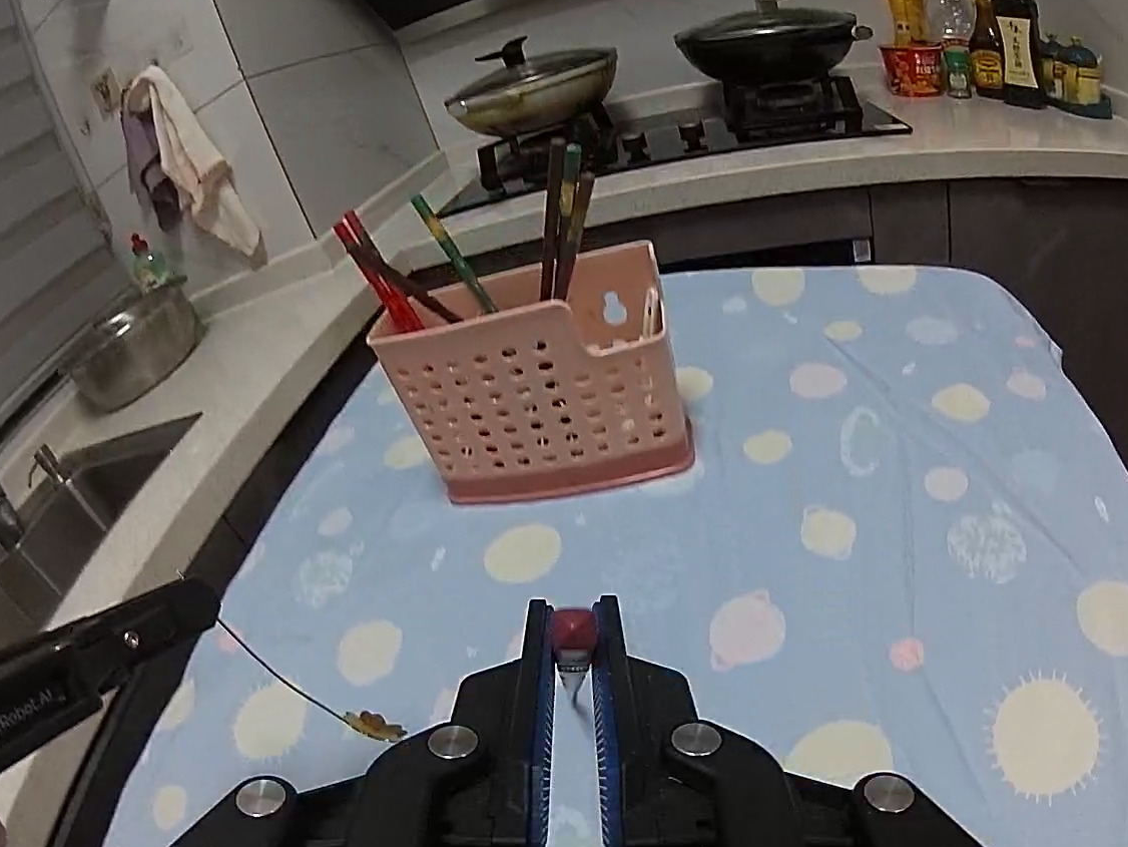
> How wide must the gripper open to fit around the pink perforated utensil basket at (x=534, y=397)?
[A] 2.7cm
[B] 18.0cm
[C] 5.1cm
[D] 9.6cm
[B]
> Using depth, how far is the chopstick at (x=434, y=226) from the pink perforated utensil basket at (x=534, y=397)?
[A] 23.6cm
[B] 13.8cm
[B]
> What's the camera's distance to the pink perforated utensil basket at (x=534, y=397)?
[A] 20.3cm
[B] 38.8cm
[B]
